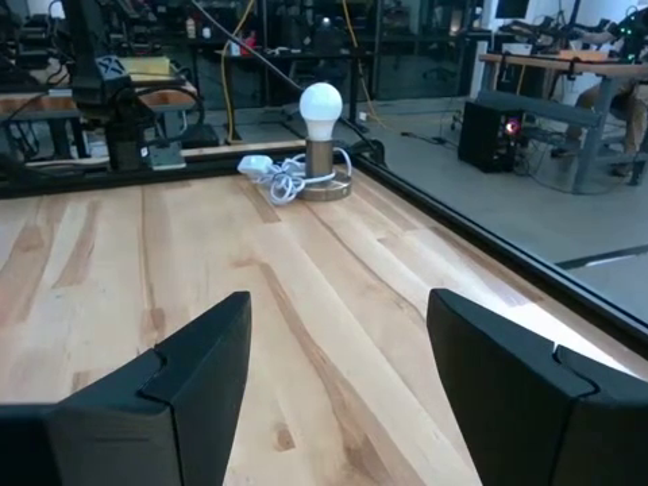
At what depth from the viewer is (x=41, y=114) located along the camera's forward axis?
4.636ft

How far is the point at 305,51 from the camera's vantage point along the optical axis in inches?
134.58

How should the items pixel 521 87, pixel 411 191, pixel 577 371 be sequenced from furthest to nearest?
pixel 521 87, pixel 411 191, pixel 577 371

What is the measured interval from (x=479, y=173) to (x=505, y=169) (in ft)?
0.626

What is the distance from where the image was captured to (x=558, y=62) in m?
2.825

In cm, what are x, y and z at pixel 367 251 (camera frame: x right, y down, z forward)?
(4.8, 1.0, 49.1)

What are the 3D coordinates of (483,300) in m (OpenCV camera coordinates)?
(0.147, 0.053, 0.411)

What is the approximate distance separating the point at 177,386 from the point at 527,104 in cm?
352.4

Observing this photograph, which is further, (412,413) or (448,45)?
(448,45)

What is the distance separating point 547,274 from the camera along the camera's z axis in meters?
0.427

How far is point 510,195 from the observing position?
2974 millimetres

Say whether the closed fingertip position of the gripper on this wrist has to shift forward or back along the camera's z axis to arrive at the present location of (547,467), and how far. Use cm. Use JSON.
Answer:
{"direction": "back", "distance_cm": 4.5}

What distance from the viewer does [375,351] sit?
0.343m

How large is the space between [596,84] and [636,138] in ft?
1.856

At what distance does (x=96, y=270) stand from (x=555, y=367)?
1.503 feet

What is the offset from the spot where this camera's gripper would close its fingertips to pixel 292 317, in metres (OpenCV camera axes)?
(-0.034, 0.046, 0.269)

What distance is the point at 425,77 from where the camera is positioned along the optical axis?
4.526 metres

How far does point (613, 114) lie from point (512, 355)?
151.48 inches

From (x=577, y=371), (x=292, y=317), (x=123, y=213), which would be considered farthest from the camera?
(x=123, y=213)

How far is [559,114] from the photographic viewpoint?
2956 millimetres

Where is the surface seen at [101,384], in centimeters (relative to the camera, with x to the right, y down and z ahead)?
(-3.3, 2.1, 6.4)

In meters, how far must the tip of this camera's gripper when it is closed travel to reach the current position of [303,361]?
0.233

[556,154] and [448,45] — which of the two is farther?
[448,45]

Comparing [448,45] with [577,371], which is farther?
[448,45]

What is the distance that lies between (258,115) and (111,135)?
4.077 m

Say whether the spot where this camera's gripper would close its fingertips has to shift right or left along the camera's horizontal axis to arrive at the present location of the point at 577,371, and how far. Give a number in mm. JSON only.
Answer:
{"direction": "right", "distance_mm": 31}

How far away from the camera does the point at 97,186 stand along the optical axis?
648 mm
